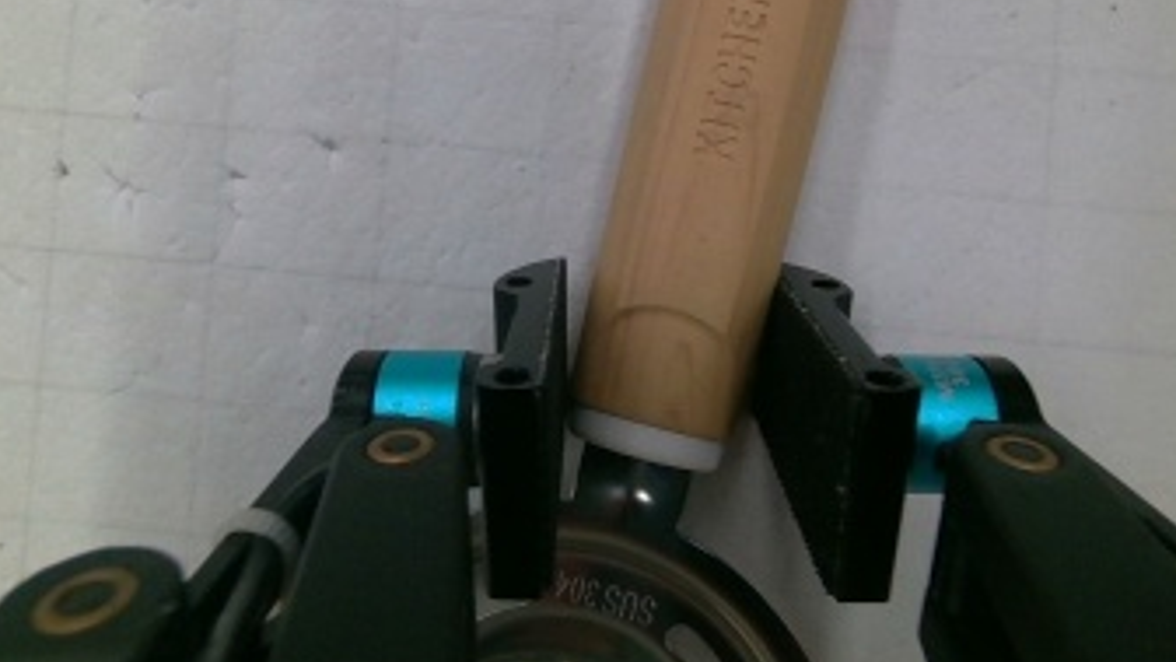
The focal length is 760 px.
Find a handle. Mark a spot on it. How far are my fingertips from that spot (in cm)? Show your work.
Where the fingertips would meet: at (656, 337), depth ≈ 11.4 cm
Handle: at (747, 22), depth ≈ 9.2 cm
Forward = object depth − fingertip depth = 9.2 − 11.4 = -2.2 cm
Right of the fingertips ≈ 0.9 cm
Down from the fingertips ≈ -4.0 cm
Straight-line distance = √(forward² + right² + down²) = √((-2.2)² + 0.9² + (-4.0)²) = 4.7 cm
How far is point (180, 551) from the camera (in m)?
0.109
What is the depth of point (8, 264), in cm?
10.9
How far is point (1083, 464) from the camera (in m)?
0.063
